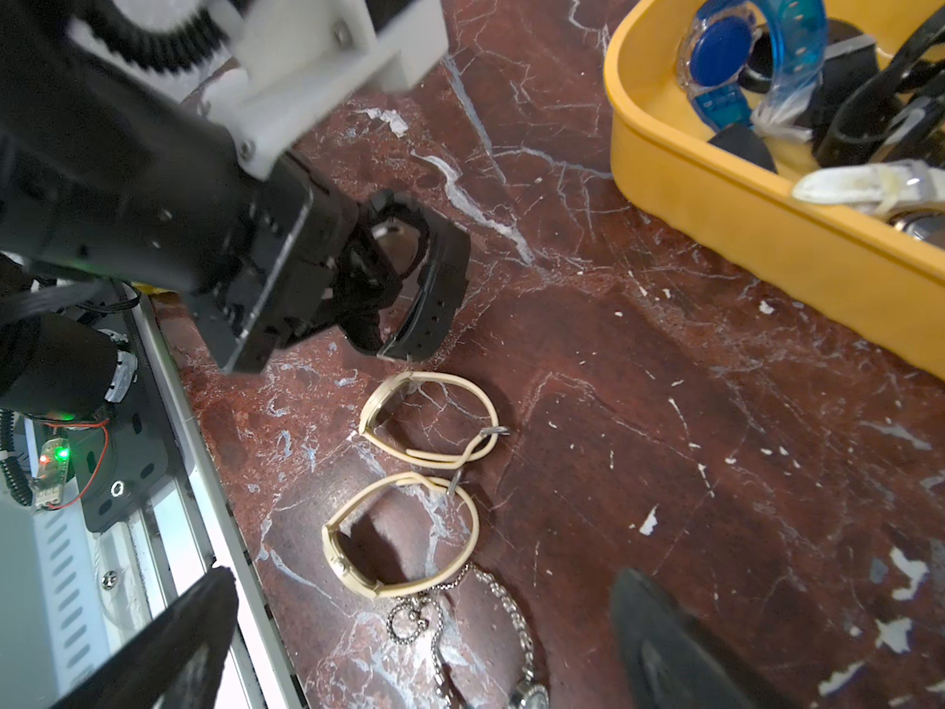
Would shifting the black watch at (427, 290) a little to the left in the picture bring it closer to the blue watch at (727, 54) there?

No

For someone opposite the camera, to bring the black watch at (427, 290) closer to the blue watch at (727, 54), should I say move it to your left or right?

Left

